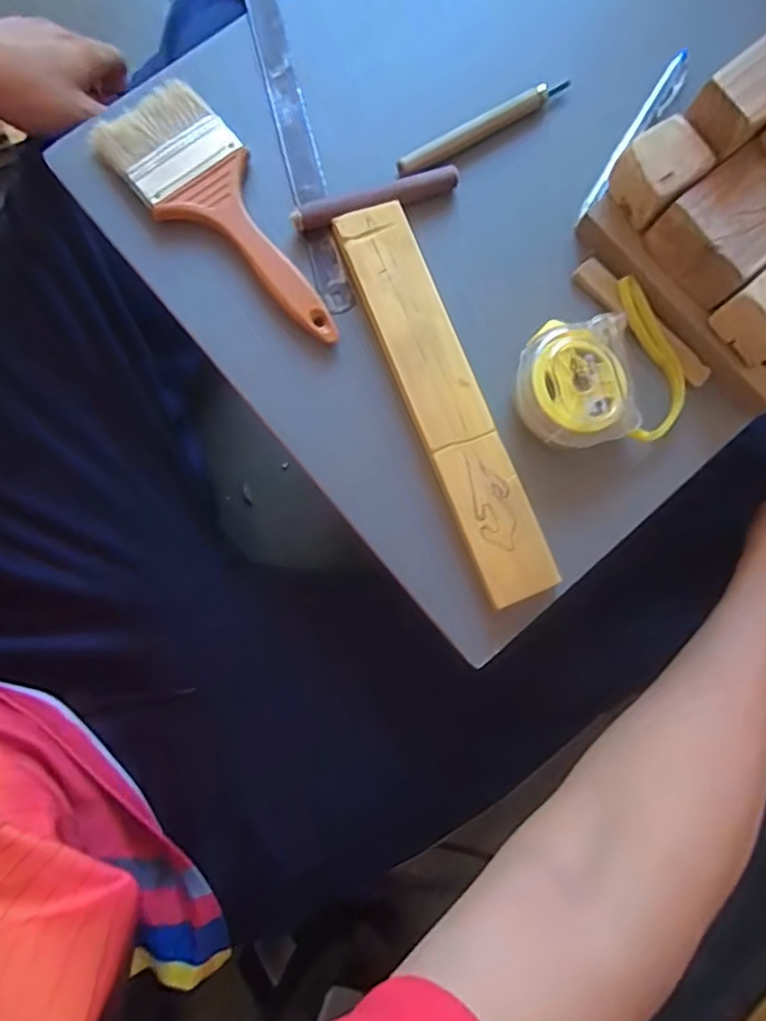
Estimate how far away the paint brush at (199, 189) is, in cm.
34.6
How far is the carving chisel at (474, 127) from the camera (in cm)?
36.0
